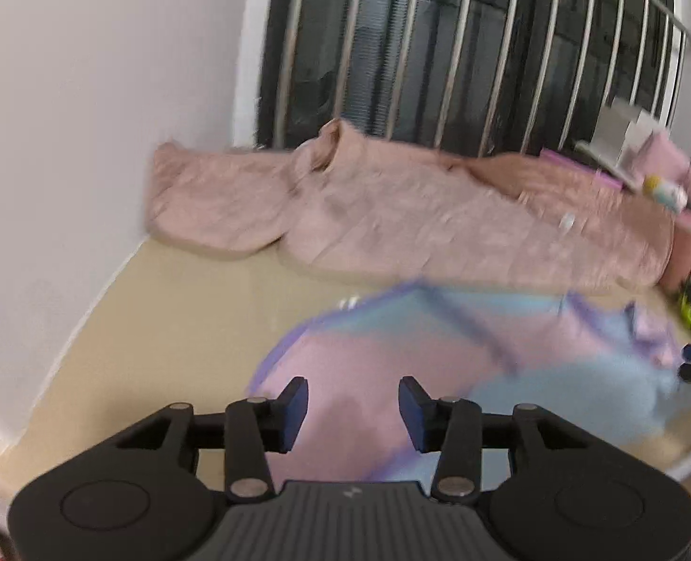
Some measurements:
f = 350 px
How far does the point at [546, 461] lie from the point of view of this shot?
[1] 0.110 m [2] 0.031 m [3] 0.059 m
3

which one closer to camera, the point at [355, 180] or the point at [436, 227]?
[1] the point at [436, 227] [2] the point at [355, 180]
1

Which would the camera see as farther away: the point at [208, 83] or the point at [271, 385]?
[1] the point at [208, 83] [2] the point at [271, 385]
1

